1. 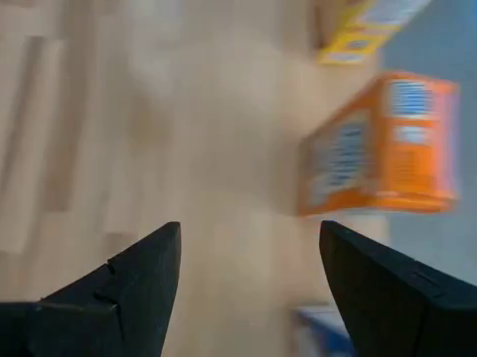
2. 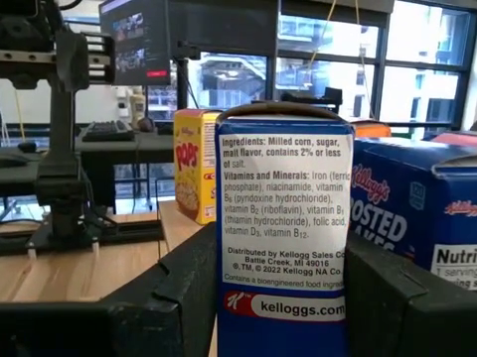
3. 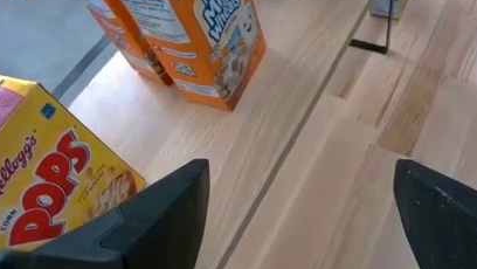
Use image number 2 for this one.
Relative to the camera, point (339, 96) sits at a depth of 239.6 cm.
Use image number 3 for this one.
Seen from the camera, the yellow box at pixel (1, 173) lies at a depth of 18.9 cm.
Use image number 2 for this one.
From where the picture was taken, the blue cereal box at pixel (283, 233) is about 8.6 cm away.
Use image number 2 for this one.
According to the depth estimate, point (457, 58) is 432.8 cm from the camera.
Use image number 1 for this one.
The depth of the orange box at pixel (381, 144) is 17.5 cm.
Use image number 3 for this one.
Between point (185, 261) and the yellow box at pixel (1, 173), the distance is 14.1 cm.
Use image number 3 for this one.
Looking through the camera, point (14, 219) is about 20.0 cm away.
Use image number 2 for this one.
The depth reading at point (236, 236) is 8.8 cm.
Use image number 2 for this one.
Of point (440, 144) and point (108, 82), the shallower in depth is point (440, 144).
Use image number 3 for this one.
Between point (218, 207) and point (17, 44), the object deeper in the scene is point (17, 44).
